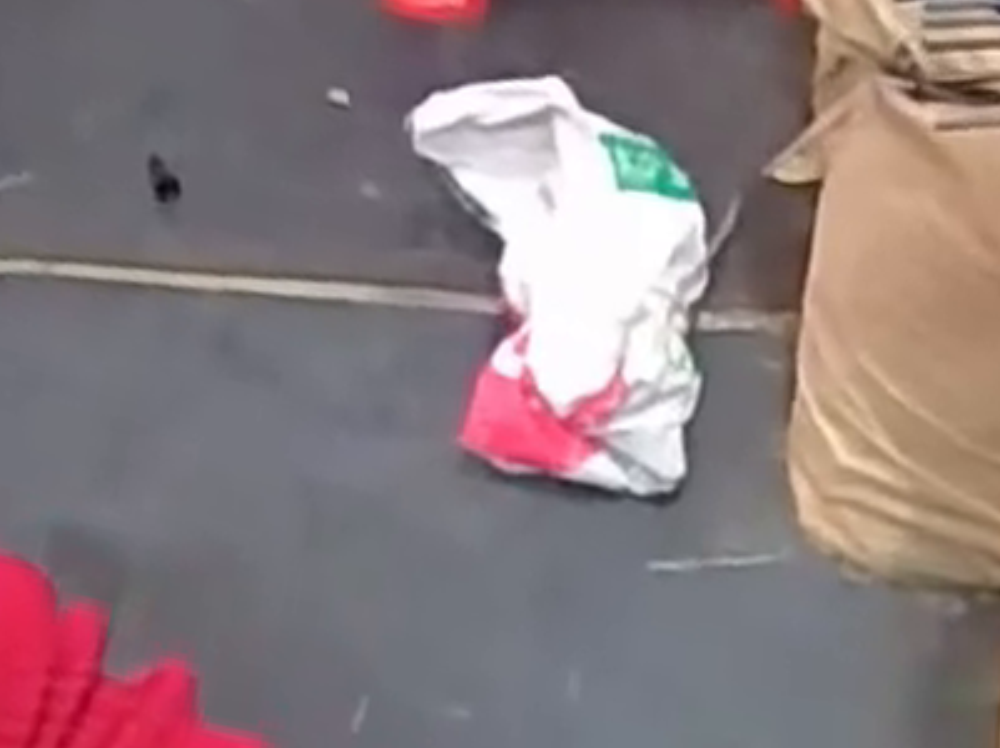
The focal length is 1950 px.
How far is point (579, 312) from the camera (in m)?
1.251
